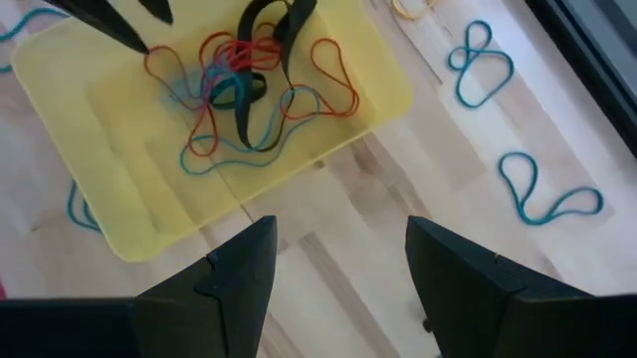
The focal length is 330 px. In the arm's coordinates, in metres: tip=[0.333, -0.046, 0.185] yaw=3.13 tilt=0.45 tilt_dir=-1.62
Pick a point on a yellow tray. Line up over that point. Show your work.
Yellow tray: pixel (117, 128)
Where the gripper would land: (324, 218)
Error right in the image ≈ -0.191 m
Error up in the image ≈ 0.082 m
Image right, in the arm's axes = (cos(yaw), sin(yaw)) = (cos(3.13), sin(3.13)) = (-1.000, 0.012)
Image up, in the arm's axes = (-sin(yaw), cos(yaw)) = (-0.012, -1.000)
Move = error right · image right + error up · image up = -0.191 · (-1.000, 0.012) + 0.082 · (-0.012, -1.000) = (0.190, -0.084) m
Target = tip + move = (0.333, -0.046) + (0.190, -0.084) = (0.523, -0.130) m
Distance to move = √(0.190² + (-0.084)²) = 0.208 m
Lined up before moving (within 0.02 m)? 0.208 ≥ 0.02, so no
